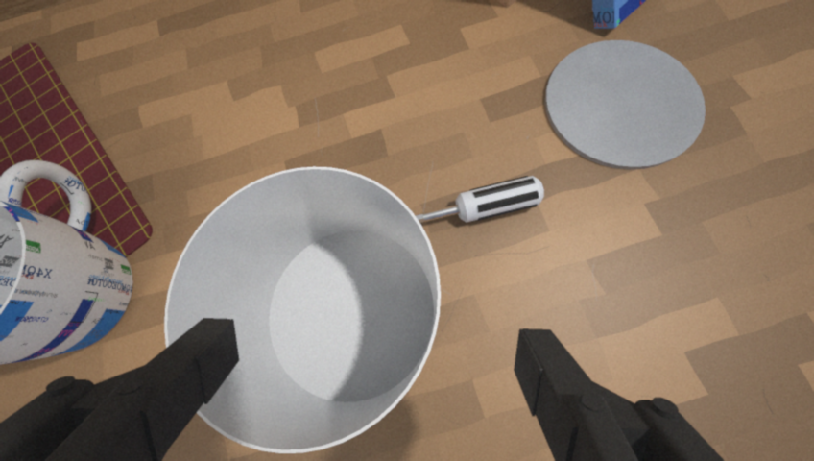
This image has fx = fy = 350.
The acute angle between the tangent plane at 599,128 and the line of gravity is 90°.
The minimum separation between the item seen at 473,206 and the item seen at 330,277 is 11 mm.
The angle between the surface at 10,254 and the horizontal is 83°.
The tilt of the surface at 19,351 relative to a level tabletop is 87°.
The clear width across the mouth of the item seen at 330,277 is 105 mm.
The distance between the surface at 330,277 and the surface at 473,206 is 99 mm.
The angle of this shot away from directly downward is 18°.
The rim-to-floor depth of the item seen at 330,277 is 83 mm.
